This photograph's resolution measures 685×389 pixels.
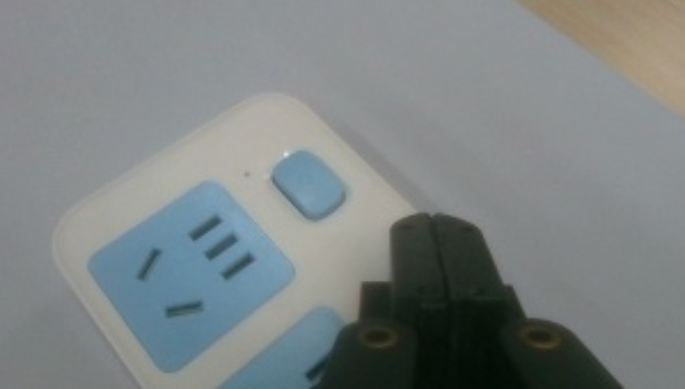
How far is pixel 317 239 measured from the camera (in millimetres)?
118

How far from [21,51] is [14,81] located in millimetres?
13

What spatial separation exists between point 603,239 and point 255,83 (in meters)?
0.127

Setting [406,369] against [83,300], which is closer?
[406,369]

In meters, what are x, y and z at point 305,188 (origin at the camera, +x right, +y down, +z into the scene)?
(-0.009, -0.001, 0.123)

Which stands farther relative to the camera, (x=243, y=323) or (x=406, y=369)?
(x=243, y=323)

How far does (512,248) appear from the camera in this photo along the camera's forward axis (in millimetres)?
149

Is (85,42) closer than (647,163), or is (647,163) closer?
(647,163)

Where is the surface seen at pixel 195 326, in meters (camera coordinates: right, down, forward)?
(-0.031, 0.028, 0.108)

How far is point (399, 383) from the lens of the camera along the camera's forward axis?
60 mm

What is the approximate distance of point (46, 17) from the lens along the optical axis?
0.190 m

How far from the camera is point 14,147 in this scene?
16.4 centimetres

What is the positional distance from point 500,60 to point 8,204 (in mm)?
168

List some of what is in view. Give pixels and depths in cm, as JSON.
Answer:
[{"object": "blue switch", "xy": [308, 184], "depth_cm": 12.3}]

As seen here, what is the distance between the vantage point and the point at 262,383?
0.102m

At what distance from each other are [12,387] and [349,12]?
0.160 m

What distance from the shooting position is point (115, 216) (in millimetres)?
121

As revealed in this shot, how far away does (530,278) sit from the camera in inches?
5.69
